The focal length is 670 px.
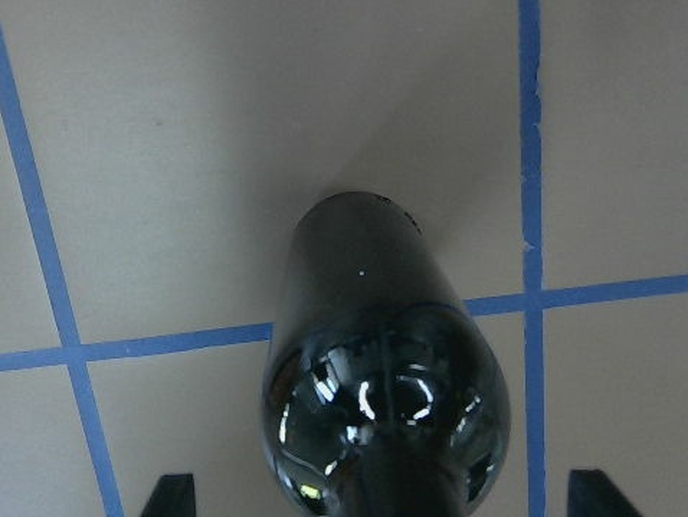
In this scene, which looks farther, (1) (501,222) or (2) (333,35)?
(1) (501,222)

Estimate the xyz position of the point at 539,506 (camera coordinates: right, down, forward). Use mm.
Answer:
(112, 142, 387)

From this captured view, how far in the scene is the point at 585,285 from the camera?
0.346 m

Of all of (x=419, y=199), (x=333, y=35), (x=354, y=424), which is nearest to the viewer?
(x=354, y=424)

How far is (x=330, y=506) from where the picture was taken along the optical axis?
6.71 inches

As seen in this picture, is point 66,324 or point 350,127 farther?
point 66,324

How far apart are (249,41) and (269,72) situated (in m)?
0.016

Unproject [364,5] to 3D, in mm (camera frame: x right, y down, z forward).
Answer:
(9, -113, 298)

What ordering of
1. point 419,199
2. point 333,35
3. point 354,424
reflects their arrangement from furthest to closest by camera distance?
point 419,199 → point 333,35 → point 354,424

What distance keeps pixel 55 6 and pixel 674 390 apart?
1.202 ft

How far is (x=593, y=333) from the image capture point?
1.163 feet

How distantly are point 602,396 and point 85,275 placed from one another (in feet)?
0.921

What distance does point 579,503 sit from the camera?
0.432 feet

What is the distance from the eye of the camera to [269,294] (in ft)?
1.118

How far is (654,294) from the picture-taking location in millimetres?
349

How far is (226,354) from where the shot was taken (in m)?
0.351

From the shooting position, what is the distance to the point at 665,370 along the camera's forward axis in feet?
1.192

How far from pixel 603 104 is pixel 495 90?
52 millimetres

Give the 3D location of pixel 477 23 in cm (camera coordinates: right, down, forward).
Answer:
(6.0, -10.6, 30.3)

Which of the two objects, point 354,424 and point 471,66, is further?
point 471,66

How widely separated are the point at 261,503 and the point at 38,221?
198 millimetres

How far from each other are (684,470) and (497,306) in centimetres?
15.3

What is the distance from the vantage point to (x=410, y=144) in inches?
12.56
